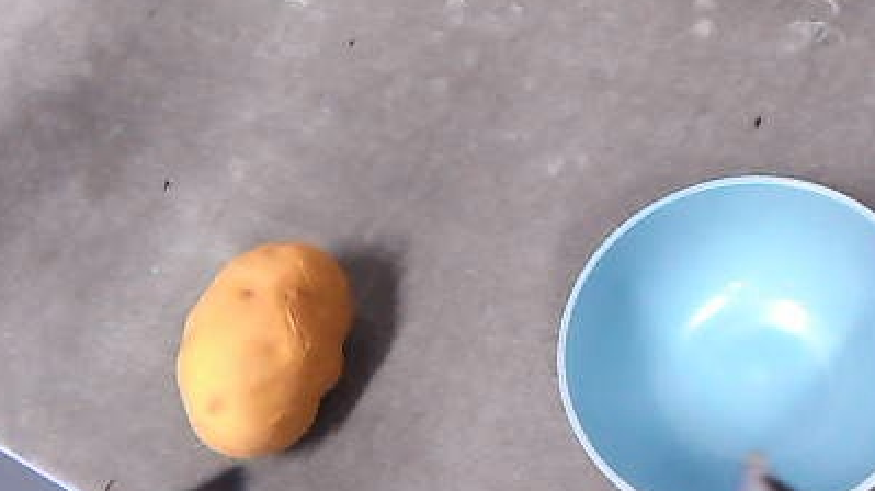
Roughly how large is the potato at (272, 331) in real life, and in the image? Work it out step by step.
Actual span ≈ 9.3 cm
Opposite edges: (207, 447), (319, 248)
Apparent span = √((319 − 207)² + (447 − 248)²) = 228 px
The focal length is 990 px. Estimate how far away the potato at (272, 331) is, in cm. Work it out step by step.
Depth = focal length × actual span ÷ apparent span = 990 × 9.3 ÷ 228 = 40.4 cm
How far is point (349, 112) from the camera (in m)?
0.49
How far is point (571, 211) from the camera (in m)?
0.43
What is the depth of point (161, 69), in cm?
55.5
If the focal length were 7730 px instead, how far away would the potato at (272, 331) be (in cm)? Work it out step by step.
Depth = focal length × actual span ÷ apparent span = 7730 × 9.3 ÷ 228 = 315.3 cm
